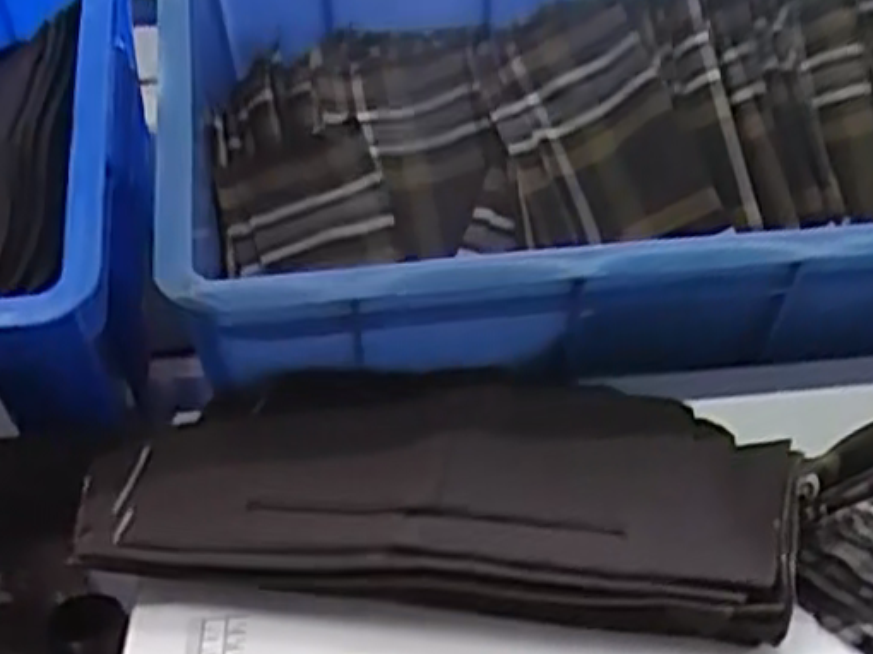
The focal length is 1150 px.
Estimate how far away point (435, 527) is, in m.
0.512
